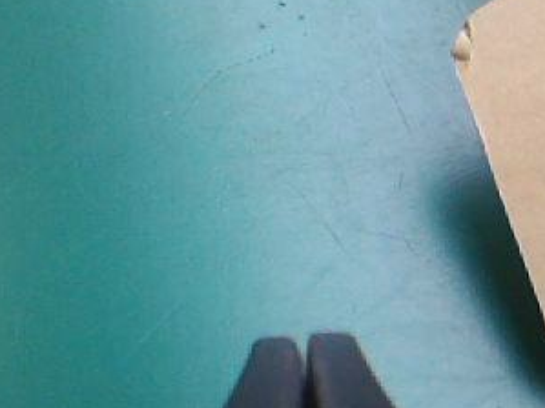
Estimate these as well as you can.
Q: How much farther than the surface at (x=520, y=197) is the surface at (x=432, y=377) from the camera? Give it in mm. A rough figure will do.
A: 46
Q: I want to know how far the surface at (x=2, y=214) is from the camera. Give it in mm. A rough figure will do.
A: 346
Q: I need to know: is the surface at (x=380, y=270) over 600 mm from the camera?
A: No.
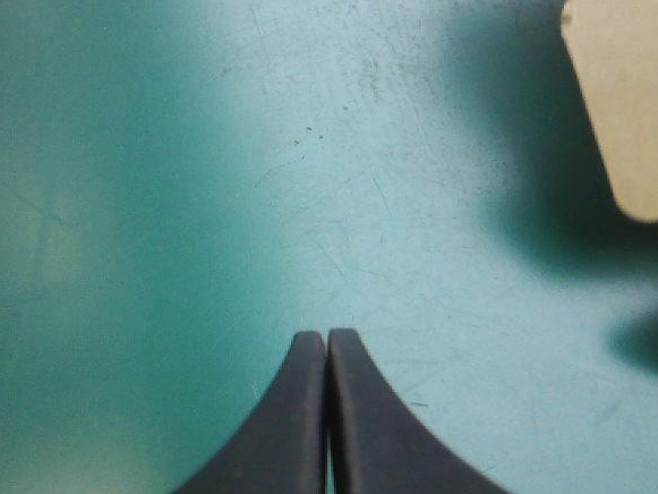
Q: How much farther than the surface at (x=220, y=382) is the surface at (x=432, y=9) from the camera? Give it in mm. A rough figure will do.
A: 104
Q: I want to know how far the surface at (x=48, y=362) is from the camera. Give it in mm. A rough figure will do.
A: 318
Q: I need to know: is the surface at (x=14, y=219) over 100 mm from the camera?
A: Yes.
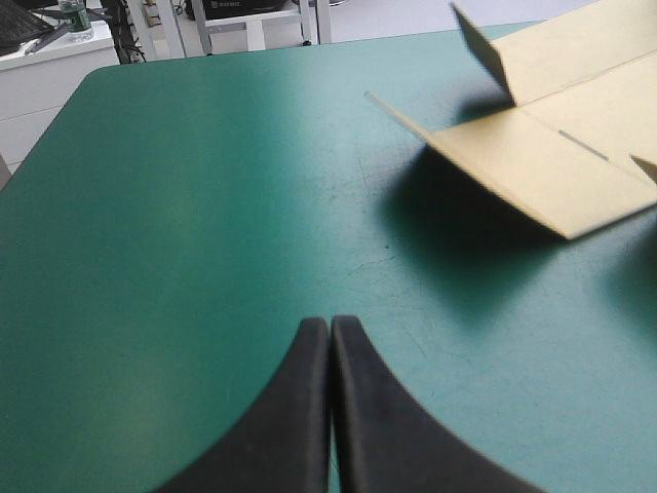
Q: How much farther than the surface at (x=546, y=461) is the surface at (x=239, y=46) from the camera? Give it in mm. A rough figure will do.
A: 2609
Q: I want to know how far the surface at (x=548, y=63) is from the camera. Give it in mm. A rough figure will do.
A: 588
Q: I need to know: is the surface at (x=583, y=475) over 200 mm from the camera?
A: Yes.
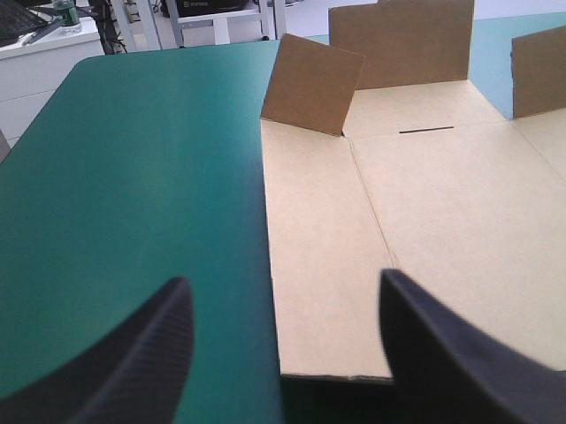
Q: How much farther than the surface at (x=563, y=329) is the surface at (x=202, y=62) from the camera? Give it in mm. A rough figure will do.
A: 391
Q: I want to know how far the surface at (x=206, y=274) is from the camera. Give it in mm. A rough figure will do.
A: 346
Q: I need to know: is the surface at (x=524, y=79) over 400 mm from the camera?
A: Yes.
